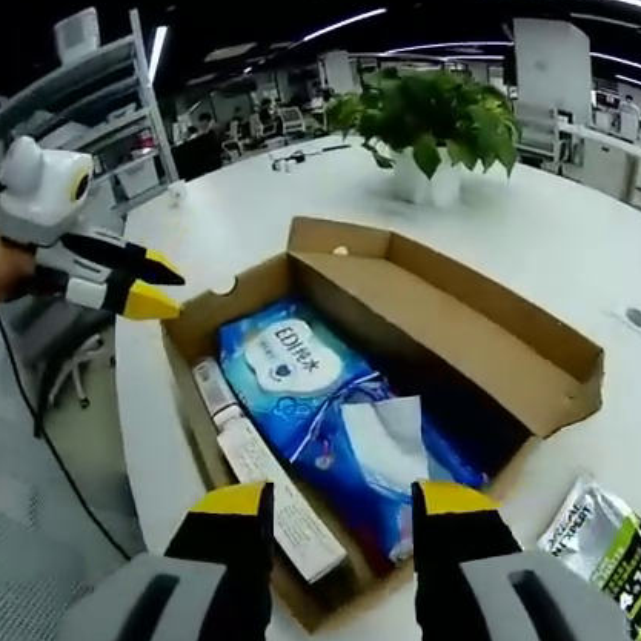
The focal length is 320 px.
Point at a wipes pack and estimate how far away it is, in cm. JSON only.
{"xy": [358, 440], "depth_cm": 19.8}
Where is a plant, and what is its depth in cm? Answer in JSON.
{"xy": [420, 109], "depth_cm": 42.5}
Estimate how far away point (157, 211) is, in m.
1.005
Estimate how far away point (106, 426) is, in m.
1.258
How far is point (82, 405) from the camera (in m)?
1.339
